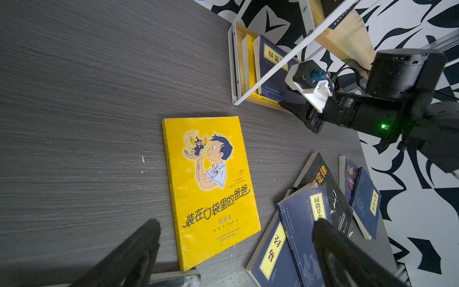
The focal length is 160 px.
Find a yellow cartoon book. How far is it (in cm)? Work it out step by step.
Position in the image: (214, 205)
Edge pixels: (171, 195), (252, 185)
Span in the image = √((252 − 171)² + (195 − 185)²) = 82 px
True span ≈ 14.7 cm
Distance = focal length × true span ÷ span in the image = 160 × 14.7 ÷ 82 = 28.7 cm
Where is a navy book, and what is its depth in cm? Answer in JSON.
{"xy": [305, 206], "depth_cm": 36.9}
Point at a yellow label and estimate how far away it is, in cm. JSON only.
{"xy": [270, 259], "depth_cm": 30.3}
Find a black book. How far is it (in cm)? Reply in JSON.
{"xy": [316, 173], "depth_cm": 44.8}
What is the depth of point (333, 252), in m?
0.081
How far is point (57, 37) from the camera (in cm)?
22.5
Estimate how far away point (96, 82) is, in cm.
23.6
